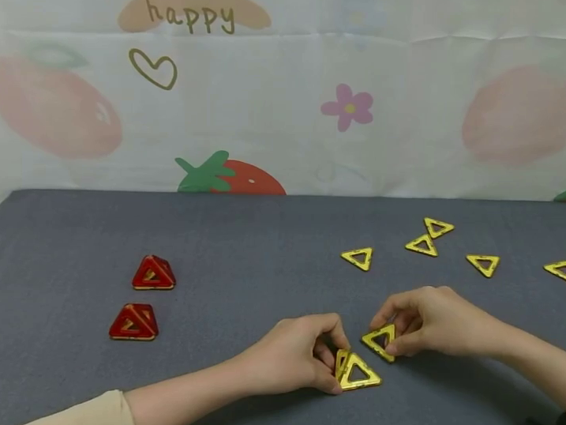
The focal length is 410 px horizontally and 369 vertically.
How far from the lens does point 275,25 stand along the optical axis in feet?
1.532

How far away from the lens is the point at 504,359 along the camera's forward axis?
1.088 ft

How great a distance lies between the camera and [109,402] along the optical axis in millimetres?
309

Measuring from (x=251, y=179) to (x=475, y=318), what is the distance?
1.322 feet

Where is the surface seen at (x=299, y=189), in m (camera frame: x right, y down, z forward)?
(0.026, -0.040, 0.646)

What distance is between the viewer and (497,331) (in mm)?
336

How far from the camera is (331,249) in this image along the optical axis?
559mm

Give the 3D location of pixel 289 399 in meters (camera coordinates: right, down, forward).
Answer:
(0.006, 0.208, 0.399)

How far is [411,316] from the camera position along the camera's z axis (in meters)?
0.420

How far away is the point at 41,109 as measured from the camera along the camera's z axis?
58.2 centimetres

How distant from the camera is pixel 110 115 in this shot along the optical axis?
22.69 inches

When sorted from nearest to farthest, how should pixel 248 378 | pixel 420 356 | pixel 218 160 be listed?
pixel 248 378 < pixel 420 356 < pixel 218 160

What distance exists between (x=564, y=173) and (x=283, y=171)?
43.0 centimetres

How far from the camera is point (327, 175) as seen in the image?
24.64 inches

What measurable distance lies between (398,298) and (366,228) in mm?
198

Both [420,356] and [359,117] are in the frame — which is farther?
[359,117]

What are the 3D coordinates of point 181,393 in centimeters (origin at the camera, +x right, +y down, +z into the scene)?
(-7.7, 15.3, 31.6)

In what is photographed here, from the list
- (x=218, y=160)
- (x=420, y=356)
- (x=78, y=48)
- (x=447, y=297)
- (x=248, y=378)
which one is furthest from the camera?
(x=218, y=160)

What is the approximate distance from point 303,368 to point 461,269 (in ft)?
0.923

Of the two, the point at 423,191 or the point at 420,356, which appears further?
the point at 423,191

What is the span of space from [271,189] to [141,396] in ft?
1.314

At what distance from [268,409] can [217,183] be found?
0.380 m

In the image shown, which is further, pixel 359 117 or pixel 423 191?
pixel 423 191
